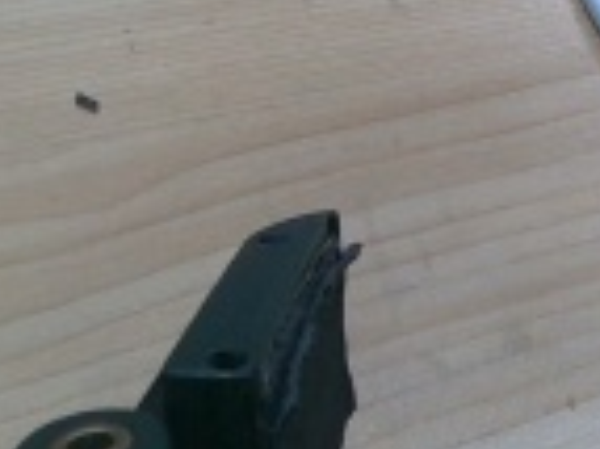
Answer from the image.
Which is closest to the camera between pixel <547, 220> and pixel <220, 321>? Pixel <220, 321> is the nearer one.
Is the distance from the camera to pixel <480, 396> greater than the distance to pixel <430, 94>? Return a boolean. False
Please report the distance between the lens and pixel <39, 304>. 18.3 centimetres from the camera.
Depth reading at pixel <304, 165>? About 19.6 centimetres.
